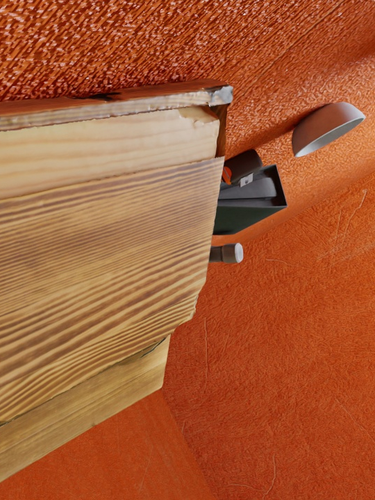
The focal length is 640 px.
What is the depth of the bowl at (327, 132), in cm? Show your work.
Opposite edges: (293, 152), (362, 112)
Real span ≈ 11.3 cm
Span in the image = √((362 - 293)² + (152 - 112)²) = 80 px
Depth = focal length × real span / span in the image = 640 × 11.3 / 80 = 90.4 cm
